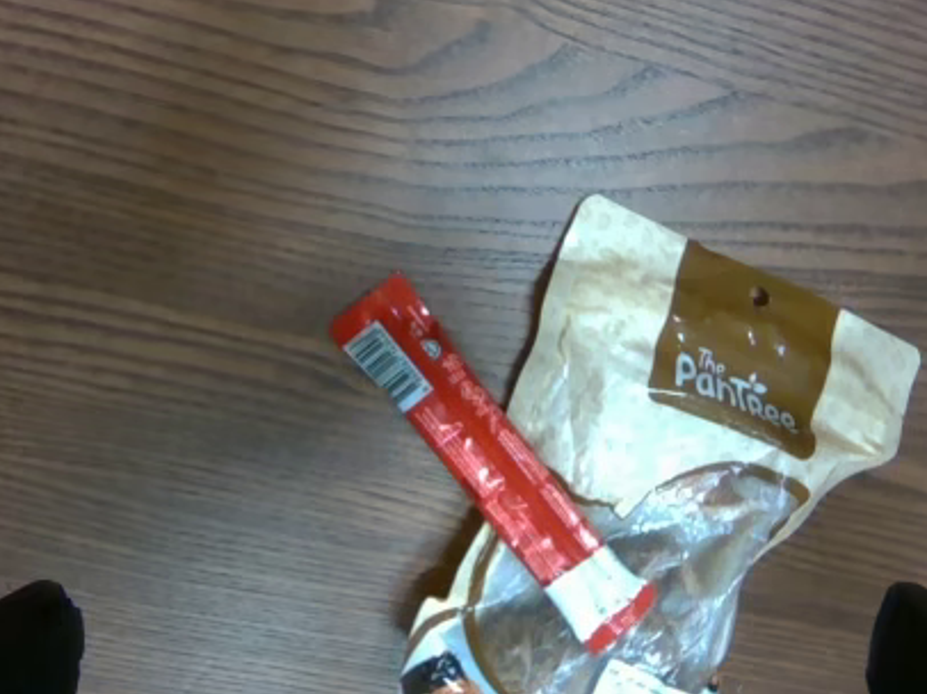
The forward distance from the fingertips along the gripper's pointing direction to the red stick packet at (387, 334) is 17.7 centimeters.
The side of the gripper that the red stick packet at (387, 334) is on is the left.
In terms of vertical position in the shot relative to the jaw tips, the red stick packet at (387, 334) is further up.
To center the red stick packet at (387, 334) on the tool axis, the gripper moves 2.8 centimeters left and 3.7 centimeters down.
